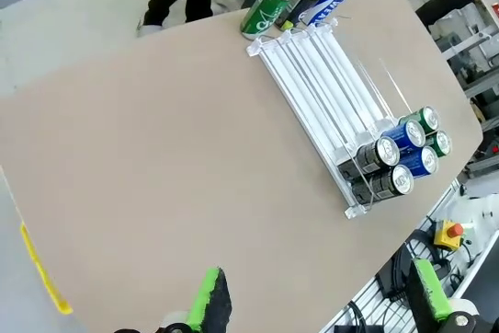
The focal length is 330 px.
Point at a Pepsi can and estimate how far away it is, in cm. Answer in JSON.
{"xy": [421, 160], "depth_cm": 56.6}
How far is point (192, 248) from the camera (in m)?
0.47
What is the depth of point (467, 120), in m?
0.97
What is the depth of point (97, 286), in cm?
38.7
